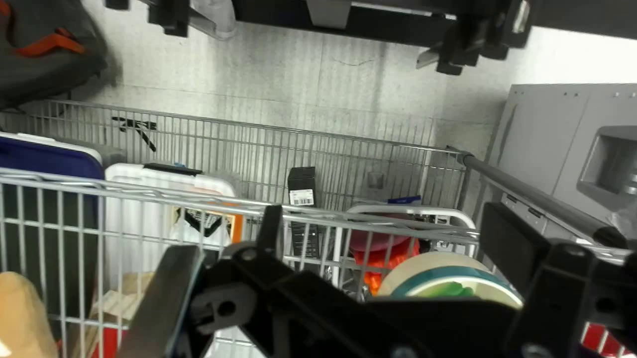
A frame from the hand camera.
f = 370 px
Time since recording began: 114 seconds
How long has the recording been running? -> 114 seconds
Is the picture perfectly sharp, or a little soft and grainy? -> A little soft and grainy
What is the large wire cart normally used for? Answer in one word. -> Shopping
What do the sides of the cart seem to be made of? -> They seem to be made of metal wire.
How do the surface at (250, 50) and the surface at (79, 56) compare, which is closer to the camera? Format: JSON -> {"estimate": "surface at (79, 56)"}
